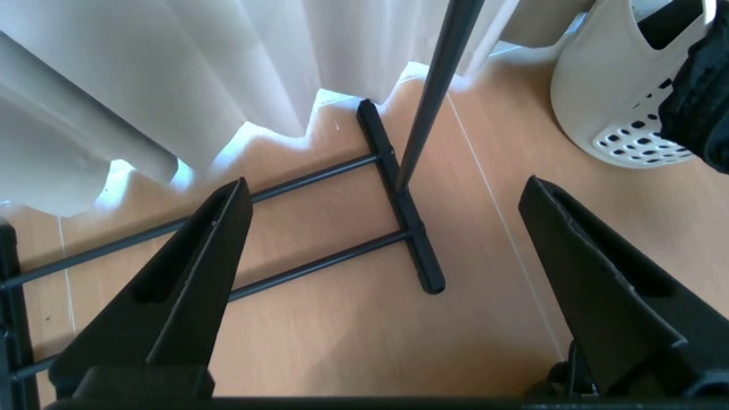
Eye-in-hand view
The camera's distance to the spot at (x=489, y=215) comes out to 0.749 m.
For the spot at (x=75, y=32) versus the spot at (x=342, y=112), closer to the camera is the spot at (x=75, y=32).
distance from the spot at (x=312, y=76) to the spot at (x=270, y=310) is roughly 0.448 m
From the lens, the spot at (x=312, y=76) is about 0.706 m away.
From the viewpoint of this photo, the spot at (x=270, y=310) is 0.702 m away.
Comparing the spot at (x=162, y=191) with the spot at (x=88, y=96), the object at greater depth is the spot at (x=162, y=191).
The actual distance between the spot at (x=162, y=191) and the spot at (x=489, y=215) is close to 0.667 m.
